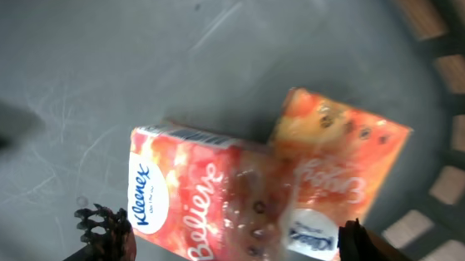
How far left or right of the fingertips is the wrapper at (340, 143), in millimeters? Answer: right: 43 millimeters
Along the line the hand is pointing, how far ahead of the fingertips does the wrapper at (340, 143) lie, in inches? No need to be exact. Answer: 1 inch
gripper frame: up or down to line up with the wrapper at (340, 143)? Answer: up
